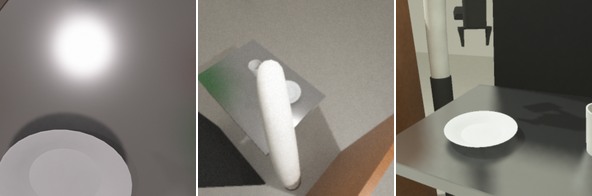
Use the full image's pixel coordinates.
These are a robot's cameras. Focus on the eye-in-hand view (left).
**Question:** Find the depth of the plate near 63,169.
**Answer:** It's roughly 30.5cm from the lens.

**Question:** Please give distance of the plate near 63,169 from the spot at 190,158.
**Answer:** Approximately 16.0cm.

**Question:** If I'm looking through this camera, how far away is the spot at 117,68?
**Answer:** 26.0cm, roughly.

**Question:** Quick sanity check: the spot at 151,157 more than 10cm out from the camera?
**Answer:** yes

